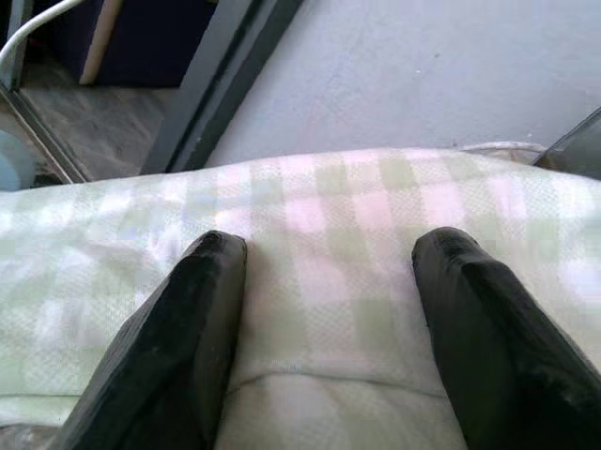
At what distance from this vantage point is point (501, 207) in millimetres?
109

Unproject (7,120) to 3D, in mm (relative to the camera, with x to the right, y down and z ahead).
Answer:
(-811, -275, 1045)

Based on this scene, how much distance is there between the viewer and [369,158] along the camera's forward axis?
128mm

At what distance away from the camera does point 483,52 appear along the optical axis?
16.85 inches

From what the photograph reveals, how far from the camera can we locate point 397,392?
8.0 centimetres

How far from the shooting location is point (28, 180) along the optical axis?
0.290m

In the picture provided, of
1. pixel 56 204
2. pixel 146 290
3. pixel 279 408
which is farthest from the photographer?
pixel 56 204

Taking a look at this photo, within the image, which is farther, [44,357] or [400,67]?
[400,67]

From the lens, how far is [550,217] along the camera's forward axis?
10.7cm

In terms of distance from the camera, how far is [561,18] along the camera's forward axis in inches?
14.93

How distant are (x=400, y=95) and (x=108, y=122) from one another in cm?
111.7

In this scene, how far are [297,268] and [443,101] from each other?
440 mm

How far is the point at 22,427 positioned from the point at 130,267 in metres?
0.040

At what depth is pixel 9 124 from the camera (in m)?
1.044

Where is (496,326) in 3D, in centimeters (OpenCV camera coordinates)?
(3.2, 1.8, 6.3)

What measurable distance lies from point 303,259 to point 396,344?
0.032m

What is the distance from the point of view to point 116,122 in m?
1.300

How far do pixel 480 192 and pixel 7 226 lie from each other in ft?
0.494

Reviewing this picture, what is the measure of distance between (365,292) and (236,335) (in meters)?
0.033

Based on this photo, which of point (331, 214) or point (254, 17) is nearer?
point (331, 214)

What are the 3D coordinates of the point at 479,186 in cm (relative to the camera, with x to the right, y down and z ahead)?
(5.4, -1.0, 11.4)

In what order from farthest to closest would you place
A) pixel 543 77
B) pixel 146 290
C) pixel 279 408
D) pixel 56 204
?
pixel 543 77, pixel 56 204, pixel 146 290, pixel 279 408

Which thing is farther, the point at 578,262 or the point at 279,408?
the point at 578,262
